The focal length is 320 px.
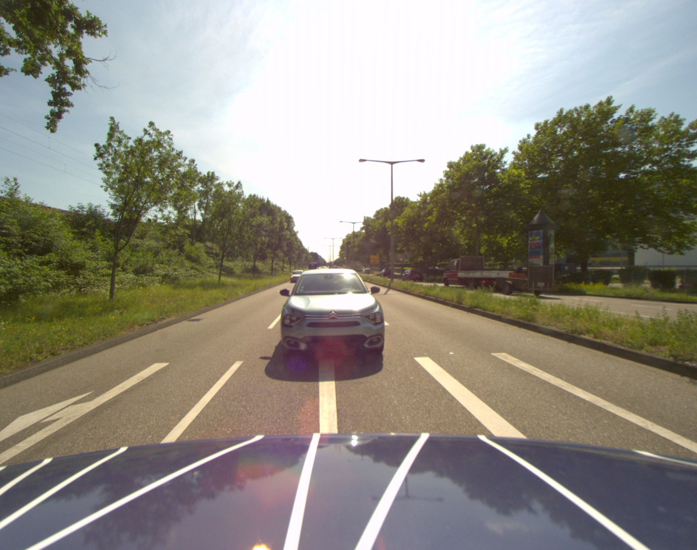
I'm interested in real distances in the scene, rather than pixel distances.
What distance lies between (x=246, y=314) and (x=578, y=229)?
2586 cm

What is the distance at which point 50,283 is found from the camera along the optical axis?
11539 millimetres

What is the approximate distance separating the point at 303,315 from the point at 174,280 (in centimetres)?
1870

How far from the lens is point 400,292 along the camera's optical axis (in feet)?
63.6

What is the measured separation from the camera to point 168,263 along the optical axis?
23.7 m

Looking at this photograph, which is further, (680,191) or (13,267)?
(680,191)

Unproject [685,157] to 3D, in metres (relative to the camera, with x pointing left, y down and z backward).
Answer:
(-23.75, -8.40, -25.43)

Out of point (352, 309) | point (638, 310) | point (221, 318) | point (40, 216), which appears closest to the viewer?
point (352, 309)

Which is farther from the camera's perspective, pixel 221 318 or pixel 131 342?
pixel 221 318

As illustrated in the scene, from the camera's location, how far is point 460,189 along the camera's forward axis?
100ft

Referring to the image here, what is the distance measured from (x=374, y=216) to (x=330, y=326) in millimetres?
71986

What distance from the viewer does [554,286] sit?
16.6m

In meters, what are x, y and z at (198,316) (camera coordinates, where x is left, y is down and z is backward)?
(5.43, 1.48, -11.04)

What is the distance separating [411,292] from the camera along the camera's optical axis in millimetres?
17476

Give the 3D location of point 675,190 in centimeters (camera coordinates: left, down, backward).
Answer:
(-2483, -650, -2732)

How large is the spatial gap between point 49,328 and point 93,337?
2.57m

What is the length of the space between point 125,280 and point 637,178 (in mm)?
38370

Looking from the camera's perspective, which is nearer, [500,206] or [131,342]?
[131,342]

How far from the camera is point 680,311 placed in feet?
44.3

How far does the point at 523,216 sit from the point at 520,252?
5767mm

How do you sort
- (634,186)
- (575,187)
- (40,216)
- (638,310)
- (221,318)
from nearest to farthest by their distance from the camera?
(221,318), (638,310), (40,216), (634,186), (575,187)

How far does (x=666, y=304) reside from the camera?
16.4m

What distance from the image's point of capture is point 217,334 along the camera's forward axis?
26.5 ft
